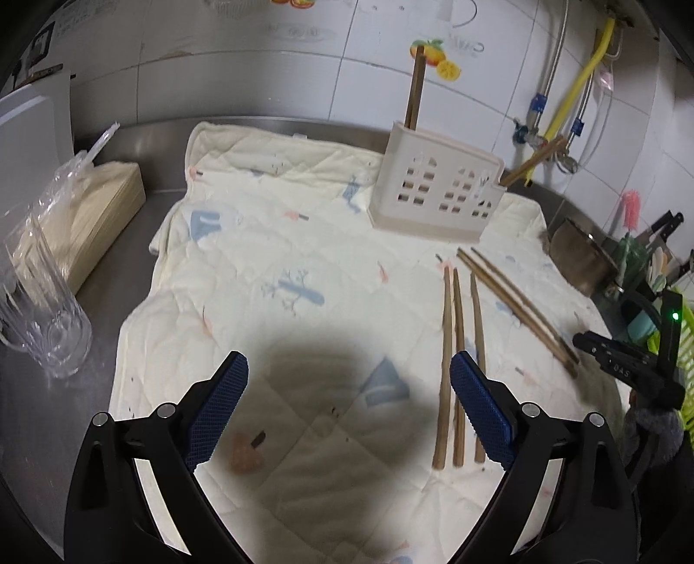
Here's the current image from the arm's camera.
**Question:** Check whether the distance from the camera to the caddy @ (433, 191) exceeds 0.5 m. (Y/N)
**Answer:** N

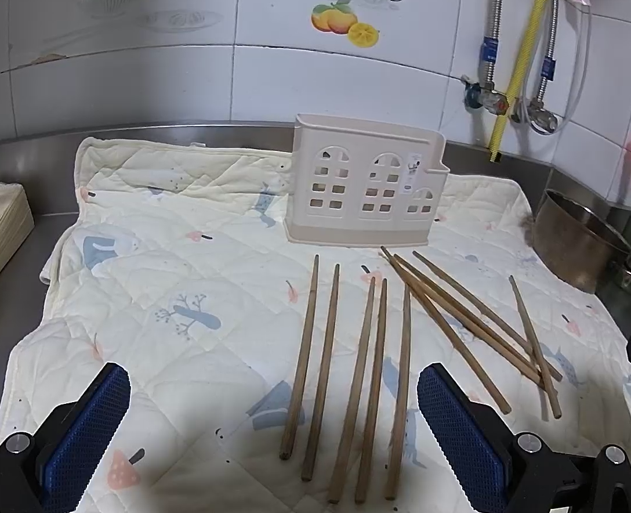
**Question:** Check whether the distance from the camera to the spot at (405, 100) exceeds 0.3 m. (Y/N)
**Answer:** Y

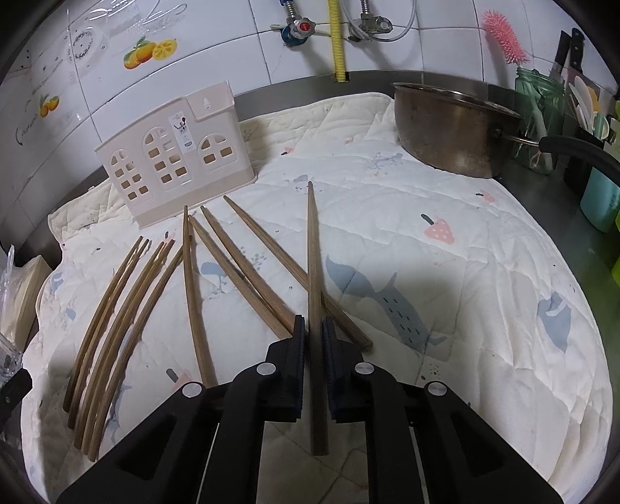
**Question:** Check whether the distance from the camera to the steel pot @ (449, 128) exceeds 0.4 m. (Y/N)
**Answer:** N

